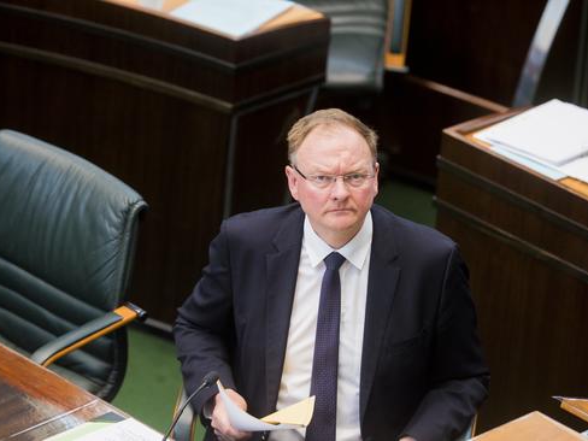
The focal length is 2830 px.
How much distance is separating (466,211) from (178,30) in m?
1.29

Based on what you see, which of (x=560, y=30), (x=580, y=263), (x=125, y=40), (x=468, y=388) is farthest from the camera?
(x=560, y=30)

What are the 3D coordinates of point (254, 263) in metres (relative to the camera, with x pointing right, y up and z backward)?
(-0.09, -0.10, -6.30)

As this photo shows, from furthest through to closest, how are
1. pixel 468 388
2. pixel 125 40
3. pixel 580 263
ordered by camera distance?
pixel 125 40
pixel 580 263
pixel 468 388

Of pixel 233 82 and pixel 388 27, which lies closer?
pixel 233 82

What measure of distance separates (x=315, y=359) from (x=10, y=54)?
11.6 feet

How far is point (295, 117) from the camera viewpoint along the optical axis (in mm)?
9579

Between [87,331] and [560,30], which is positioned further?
[560,30]

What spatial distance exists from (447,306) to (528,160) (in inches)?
62.9

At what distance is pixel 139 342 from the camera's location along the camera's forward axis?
382 inches

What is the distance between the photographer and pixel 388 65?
11629 mm

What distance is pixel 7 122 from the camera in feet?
31.5

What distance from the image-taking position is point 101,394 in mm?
7208

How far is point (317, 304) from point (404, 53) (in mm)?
5615

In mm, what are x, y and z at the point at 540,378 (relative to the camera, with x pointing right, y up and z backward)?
(683, -439, -7841)

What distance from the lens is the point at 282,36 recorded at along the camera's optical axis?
9141 mm

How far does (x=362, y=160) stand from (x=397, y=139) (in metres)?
6.38

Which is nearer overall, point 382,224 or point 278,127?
point 382,224

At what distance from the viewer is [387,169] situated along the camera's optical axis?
12.3m

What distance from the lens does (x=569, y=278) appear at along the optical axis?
7.58m

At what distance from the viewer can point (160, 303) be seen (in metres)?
9.65

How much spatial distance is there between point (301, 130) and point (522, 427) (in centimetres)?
117

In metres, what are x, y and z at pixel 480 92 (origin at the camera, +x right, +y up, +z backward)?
(0.78, 0.54, -11.91)
